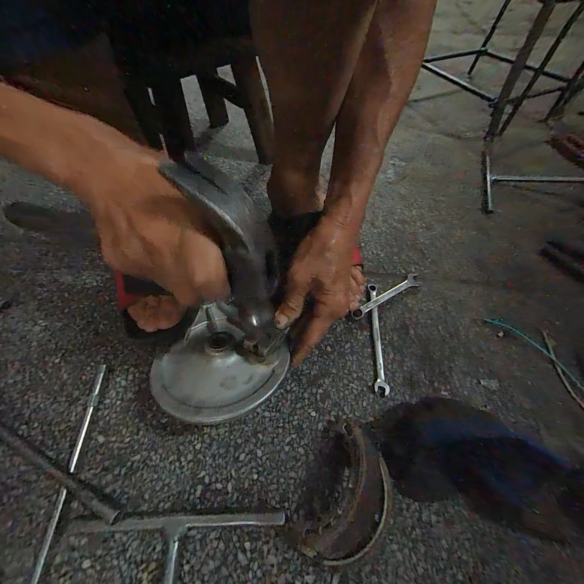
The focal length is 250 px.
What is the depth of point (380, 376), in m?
0.304
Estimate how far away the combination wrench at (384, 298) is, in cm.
33.2
